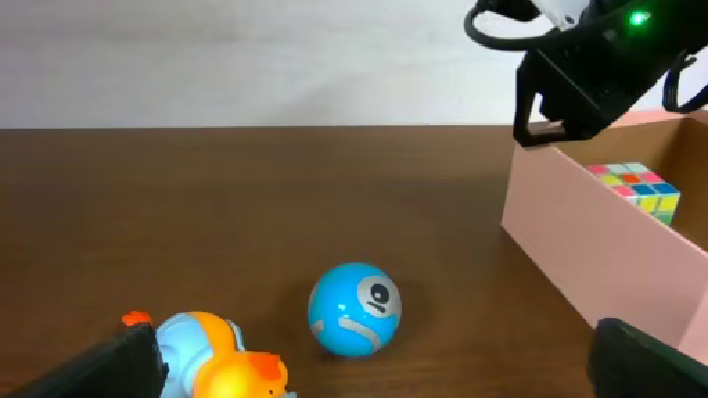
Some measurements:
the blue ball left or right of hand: left
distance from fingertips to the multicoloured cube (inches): 14.1
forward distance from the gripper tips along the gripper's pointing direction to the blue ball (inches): 5.3
